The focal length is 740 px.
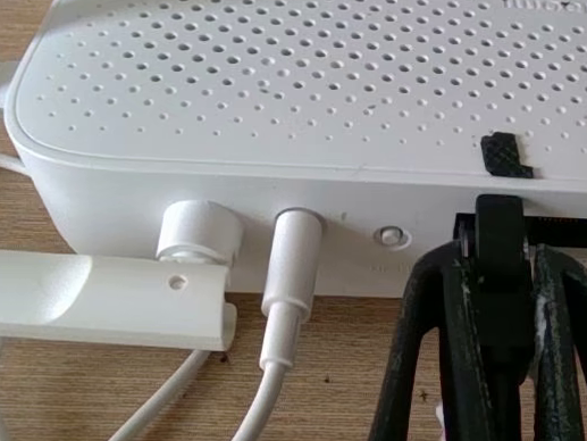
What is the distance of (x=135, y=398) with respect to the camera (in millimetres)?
138

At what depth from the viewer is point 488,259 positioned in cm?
11.5

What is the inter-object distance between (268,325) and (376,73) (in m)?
0.051

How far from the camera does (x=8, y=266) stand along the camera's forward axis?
128 millimetres

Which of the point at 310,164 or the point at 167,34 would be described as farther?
the point at 167,34

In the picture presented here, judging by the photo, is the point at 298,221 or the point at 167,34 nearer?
the point at 298,221

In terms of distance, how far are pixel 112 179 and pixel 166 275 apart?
0.019 meters

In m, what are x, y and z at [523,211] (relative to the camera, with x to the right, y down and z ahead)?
(0.039, -0.002, 0.123)

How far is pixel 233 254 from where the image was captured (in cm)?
13.2

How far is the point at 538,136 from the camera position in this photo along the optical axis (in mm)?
126

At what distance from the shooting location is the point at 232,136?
0.132m

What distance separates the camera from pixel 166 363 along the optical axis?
143 millimetres

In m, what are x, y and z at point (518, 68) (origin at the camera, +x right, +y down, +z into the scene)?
(0.042, -0.029, 0.137)

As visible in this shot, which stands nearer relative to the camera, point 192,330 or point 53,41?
point 192,330

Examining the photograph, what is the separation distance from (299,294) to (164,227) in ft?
0.091

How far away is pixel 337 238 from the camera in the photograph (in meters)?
0.135

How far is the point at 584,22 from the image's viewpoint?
0.144 metres

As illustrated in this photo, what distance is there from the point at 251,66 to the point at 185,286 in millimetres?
44

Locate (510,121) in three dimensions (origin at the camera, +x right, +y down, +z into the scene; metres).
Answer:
(0.039, -0.018, 0.130)

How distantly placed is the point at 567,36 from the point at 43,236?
11.6cm

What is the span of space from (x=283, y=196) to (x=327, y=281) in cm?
2.3
